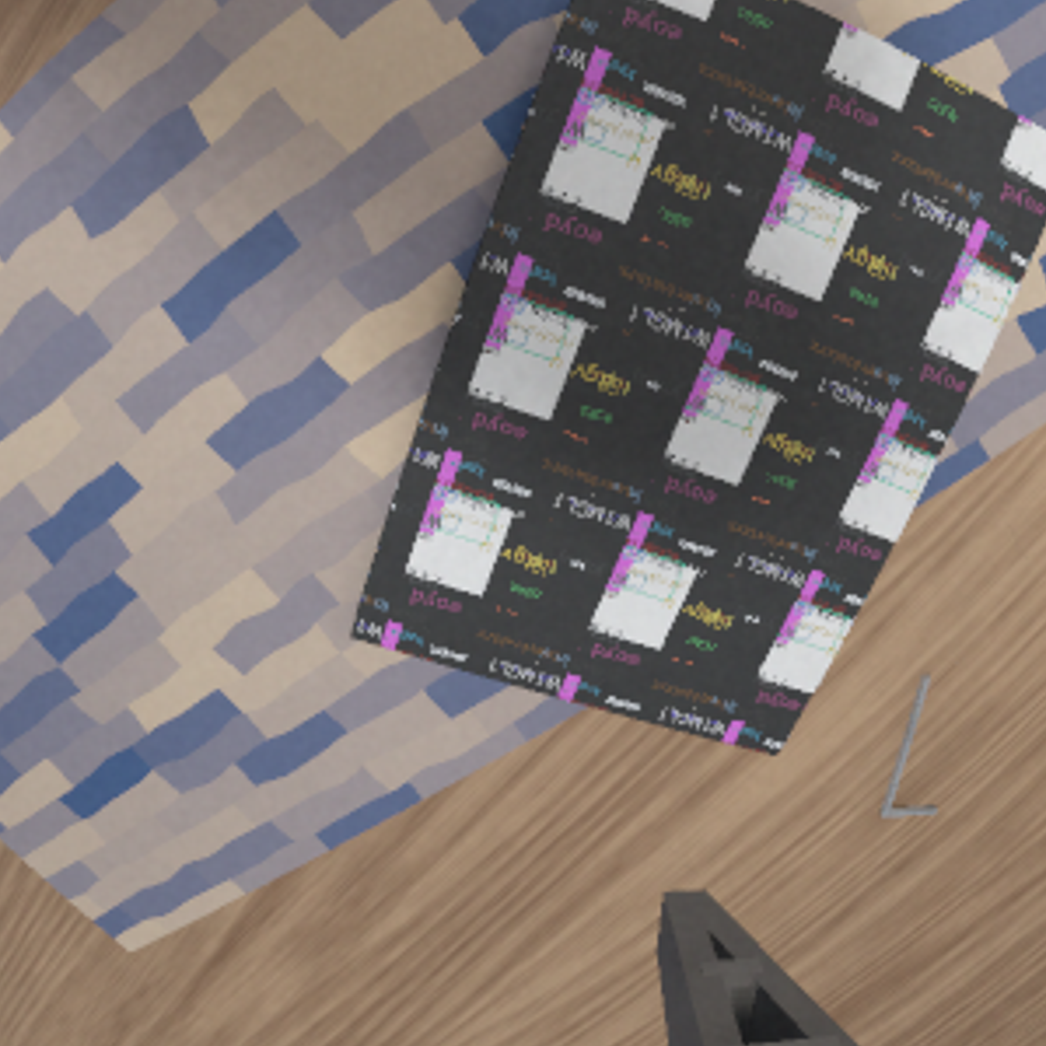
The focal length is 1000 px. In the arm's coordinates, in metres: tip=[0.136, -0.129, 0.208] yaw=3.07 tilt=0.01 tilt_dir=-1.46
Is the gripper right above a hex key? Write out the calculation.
Hex key: pixel (900, 760)
Where the gripper would land: (424, 309)
Offset right in the picture ≈ 0.182 m
Offset up in the picture ≈ -0.178 m
Picture right, in the arm's axes = (cos(yaw), sin(yaw)) = (cos(3.07), sin(3.07)) = (-0.997, 0.072)
Picture up, in the arm's axes = (-sin(yaw), cos(yaw)) = (-0.072, -0.997)
Move = offset right * picture right + offset up * picture up = 0.182 * (-0.997, 0.072) + (-0.178) * (-0.072, -0.997) = (-0.169, 0.191) m
Target = tip + move = (0.136, -0.129) + (-0.169, 0.191) = (-0.033, 0.062) m
Length of the move = sqrt((-0.169)^2 + 0.191^2) = 0.255 m
Lined up (within 0.02 m)? 0.255 >= 0.02, so no
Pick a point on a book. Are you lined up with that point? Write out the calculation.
Book: pixel (704, 351)
Where the gripper would land: (424, 309)
Offset right in the picture ≈ 0.084 m
Offset up in the picture ≈ -0.010 m
Picture right, in the arm's axes = (cos(yaw), sin(yaw)) = (cos(3.07), sin(3.07)) = (-0.997, 0.072)
Picture up, in the arm's axes = (-sin(yaw), cos(yaw)) = (-0.072, -0.997)
Move = offset right * picture right + offset up * picture up = 0.084 * (-0.997, 0.072) + (-0.010) * (-0.072, -0.997) = (-0.083, 0.016) m
Target = tip + move = (0.136, -0.129) + (-0.083, 0.016) = (0.053, -0.113) m
Length of the move = sqrt((-0.083)^2 + 0.016^2) = 0.085 m
Lined up (within 0.02 m)? 0.085 >= 0.02, so no
